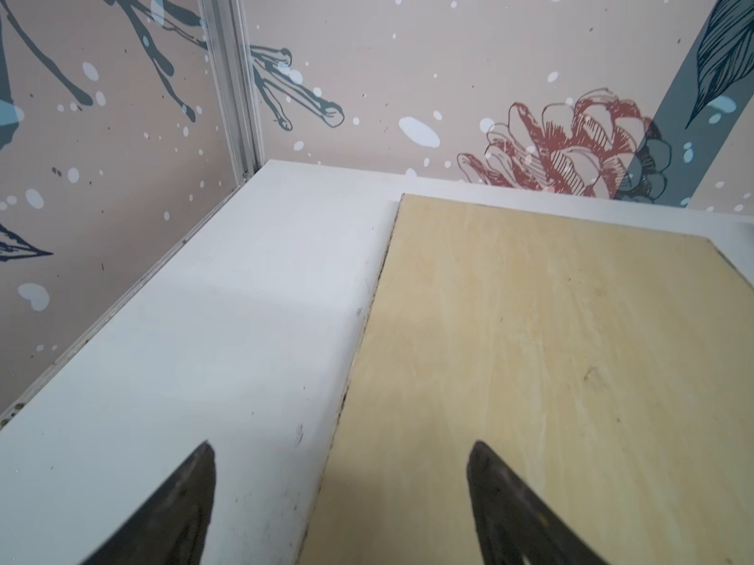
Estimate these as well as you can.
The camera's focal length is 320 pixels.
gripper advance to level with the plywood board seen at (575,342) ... 116 mm
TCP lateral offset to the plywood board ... Right by 165 mm
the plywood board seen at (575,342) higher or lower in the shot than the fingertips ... Higher
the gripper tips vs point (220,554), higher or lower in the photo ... Higher
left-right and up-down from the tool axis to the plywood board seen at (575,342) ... Right by 165 mm, down by 51 mm
